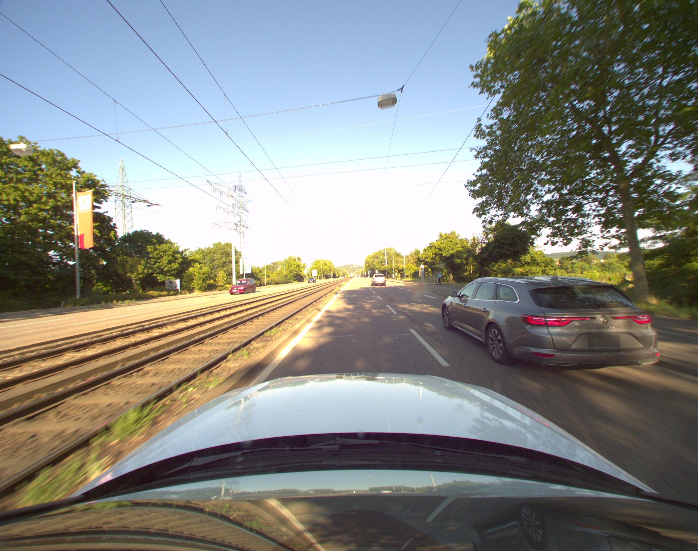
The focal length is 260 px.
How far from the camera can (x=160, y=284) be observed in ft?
119

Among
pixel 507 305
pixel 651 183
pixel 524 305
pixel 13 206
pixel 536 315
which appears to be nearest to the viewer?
pixel 536 315

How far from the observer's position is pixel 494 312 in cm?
455

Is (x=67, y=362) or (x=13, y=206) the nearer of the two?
(x=67, y=362)

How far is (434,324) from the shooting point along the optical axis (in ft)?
26.3

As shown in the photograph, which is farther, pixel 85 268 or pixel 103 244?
pixel 103 244

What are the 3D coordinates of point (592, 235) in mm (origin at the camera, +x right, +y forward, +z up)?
(9827, 10738, 1564)

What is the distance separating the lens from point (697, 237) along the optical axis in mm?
16882

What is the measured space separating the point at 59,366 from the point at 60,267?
27.2 m

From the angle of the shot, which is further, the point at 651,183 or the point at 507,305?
the point at 651,183

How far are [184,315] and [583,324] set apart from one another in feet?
45.9

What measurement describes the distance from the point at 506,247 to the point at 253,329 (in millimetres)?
16950

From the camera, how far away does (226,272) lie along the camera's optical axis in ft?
181

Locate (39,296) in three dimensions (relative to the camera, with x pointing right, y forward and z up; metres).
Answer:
(-26.97, 22.43, -1.90)

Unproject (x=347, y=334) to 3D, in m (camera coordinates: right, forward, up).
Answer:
(-0.17, 7.02, -1.60)

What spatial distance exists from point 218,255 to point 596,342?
5985 cm

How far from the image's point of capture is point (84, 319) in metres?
13.2

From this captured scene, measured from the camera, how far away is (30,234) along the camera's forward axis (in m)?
20.5

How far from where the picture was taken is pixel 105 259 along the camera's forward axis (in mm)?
26643

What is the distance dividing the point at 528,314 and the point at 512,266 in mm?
31321

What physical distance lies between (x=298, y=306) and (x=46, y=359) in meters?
10.4

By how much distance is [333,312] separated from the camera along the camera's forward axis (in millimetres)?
11272

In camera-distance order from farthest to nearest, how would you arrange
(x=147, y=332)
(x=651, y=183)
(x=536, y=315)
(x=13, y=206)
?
(x=13, y=206) > (x=651, y=183) > (x=147, y=332) > (x=536, y=315)
